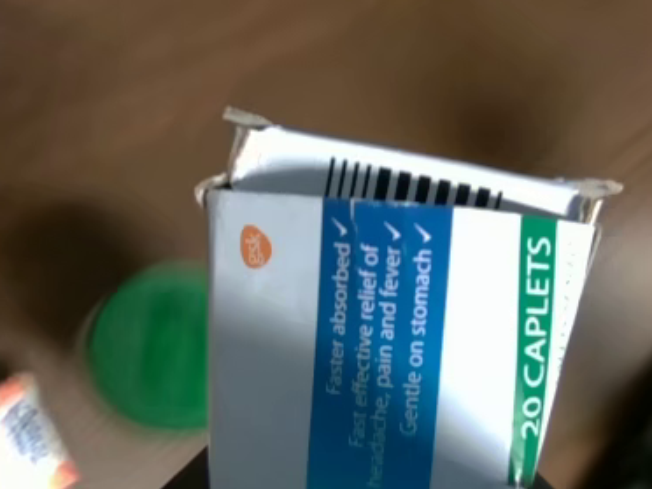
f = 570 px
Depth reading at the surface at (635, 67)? Depth: 58.4 cm.
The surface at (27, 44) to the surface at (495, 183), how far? 30.7 cm
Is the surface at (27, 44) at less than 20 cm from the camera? no
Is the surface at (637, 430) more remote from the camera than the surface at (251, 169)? yes
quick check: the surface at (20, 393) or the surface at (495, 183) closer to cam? The nearer one is the surface at (495, 183).
